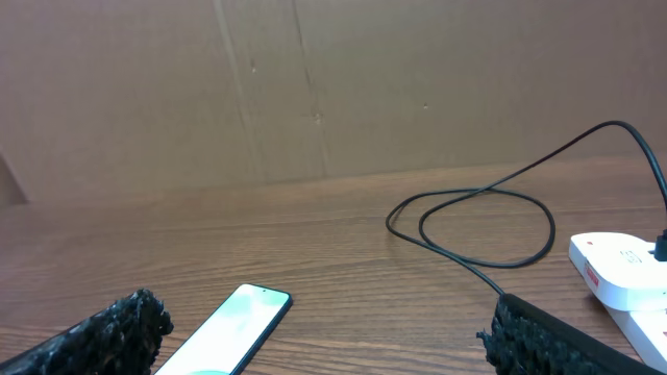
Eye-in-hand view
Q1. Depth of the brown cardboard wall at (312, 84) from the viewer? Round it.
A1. Relative to the camera, the brown cardboard wall at (312, 84) sits at a depth of 23 in.

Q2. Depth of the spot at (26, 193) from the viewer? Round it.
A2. Relative to the camera, the spot at (26, 193) sits at a depth of 34 in.

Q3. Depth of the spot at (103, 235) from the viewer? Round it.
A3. Relative to the camera, the spot at (103, 235) sits at a depth of 25 in.

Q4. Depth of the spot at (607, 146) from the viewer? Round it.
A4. Relative to the camera, the spot at (607, 146) sits at a depth of 21 in.

